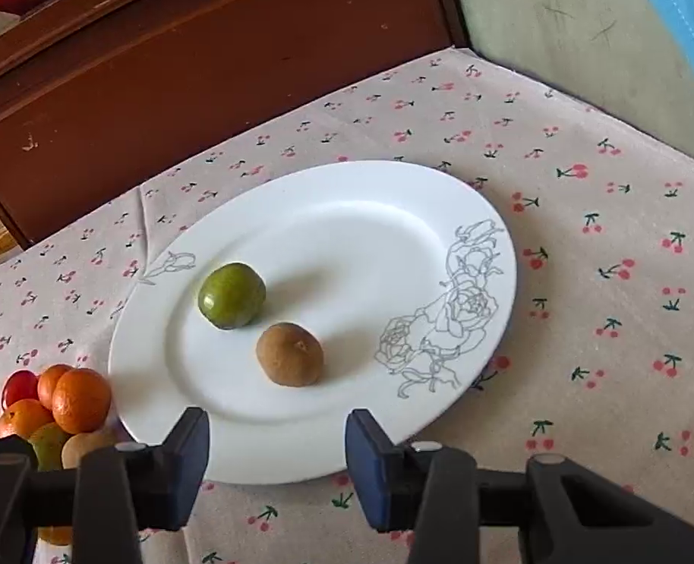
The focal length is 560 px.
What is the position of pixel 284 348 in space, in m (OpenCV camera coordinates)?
(-0.025, 0.026, 0.224)

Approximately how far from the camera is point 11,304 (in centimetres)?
37.2

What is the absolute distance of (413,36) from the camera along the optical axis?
0.446 meters

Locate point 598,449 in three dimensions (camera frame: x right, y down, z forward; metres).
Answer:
(0.089, 0.057, 0.177)

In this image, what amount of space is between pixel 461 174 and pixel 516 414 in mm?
158

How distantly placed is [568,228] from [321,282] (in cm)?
12.5

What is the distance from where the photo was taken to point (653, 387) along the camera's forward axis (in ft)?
0.612

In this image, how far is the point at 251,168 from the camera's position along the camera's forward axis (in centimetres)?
38.8

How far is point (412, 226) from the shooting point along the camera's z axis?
0.287 metres

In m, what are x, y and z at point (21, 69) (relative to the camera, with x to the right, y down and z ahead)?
(-0.252, -0.171, 0.371)

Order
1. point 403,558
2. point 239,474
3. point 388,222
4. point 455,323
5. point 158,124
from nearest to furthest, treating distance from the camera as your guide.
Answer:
point 403,558
point 239,474
point 455,323
point 388,222
point 158,124

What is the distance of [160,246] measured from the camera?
13.82 inches

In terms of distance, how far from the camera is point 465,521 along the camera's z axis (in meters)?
0.073

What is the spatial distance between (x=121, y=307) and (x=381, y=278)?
0.157 meters

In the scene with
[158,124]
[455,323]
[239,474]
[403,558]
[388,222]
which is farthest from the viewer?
[158,124]

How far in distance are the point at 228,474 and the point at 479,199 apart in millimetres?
173

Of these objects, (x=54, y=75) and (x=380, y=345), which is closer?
(x=380, y=345)

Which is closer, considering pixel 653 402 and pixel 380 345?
pixel 653 402

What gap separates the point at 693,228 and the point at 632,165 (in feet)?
0.191

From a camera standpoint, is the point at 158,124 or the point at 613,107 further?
the point at 158,124

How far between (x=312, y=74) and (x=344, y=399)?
1.020 ft

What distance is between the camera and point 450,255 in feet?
0.850

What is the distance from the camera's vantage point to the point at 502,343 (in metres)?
0.226
